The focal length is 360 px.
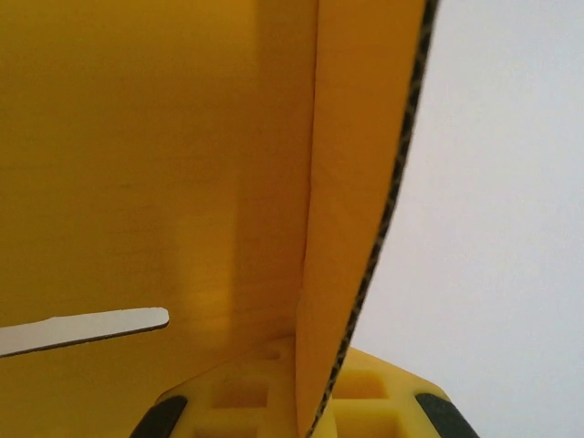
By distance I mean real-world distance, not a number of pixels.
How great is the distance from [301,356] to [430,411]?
0.094 ft

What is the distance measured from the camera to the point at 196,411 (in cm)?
5.9

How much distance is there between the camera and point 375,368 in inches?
2.84

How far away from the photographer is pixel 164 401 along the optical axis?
0.062 meters

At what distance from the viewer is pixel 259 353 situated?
0.264 feet

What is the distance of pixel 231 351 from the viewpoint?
0.108 metres

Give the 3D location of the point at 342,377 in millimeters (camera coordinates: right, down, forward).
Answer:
(10, 32, 72)

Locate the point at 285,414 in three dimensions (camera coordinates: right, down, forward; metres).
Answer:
(-0.001, 0.033, 0.059)

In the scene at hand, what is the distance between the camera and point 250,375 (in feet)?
0.235

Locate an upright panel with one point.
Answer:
(356, 182)

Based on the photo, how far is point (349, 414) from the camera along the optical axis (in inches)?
2.35

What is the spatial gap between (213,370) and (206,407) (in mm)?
12

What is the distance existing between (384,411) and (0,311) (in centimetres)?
9.5

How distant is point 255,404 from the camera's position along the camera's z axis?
0.070 meters
